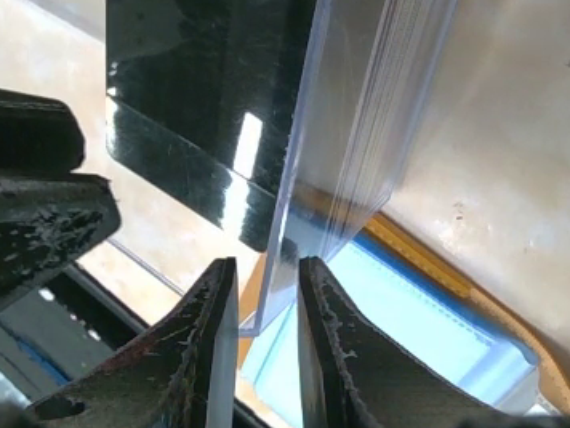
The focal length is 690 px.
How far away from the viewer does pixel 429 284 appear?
194 mm

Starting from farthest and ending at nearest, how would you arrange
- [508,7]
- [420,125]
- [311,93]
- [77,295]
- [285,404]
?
[77,295] → [285,404] → [420,125] → [508,7] → [311,93]

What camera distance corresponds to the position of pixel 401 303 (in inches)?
7.84

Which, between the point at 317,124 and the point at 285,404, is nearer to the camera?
the point at 317,124

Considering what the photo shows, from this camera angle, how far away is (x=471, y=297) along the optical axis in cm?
19.0

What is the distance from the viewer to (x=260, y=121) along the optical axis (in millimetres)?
133

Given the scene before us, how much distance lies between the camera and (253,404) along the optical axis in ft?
0.948

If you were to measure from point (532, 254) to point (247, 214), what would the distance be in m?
0.075

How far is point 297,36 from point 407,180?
2.99 inches

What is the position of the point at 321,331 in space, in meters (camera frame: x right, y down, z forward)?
(0.005, 0.017, 0.101)

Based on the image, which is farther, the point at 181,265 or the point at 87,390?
the point at 181,265

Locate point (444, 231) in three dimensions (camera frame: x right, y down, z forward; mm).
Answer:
(43, 5, 186)

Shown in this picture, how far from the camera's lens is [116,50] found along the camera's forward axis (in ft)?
0.495

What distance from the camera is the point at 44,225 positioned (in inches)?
3.95

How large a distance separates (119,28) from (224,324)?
0.073 m

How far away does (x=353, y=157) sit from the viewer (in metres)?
0.144

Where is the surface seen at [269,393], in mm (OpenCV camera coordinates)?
(-6, 69, 271)

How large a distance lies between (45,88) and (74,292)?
116 millimetres

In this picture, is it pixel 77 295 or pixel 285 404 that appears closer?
pixel 285 404

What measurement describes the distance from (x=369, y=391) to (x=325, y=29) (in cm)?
5.6

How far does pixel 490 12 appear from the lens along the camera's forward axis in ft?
0.486

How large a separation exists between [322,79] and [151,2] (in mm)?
44

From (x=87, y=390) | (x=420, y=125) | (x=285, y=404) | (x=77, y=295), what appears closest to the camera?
(x=87, y=390)
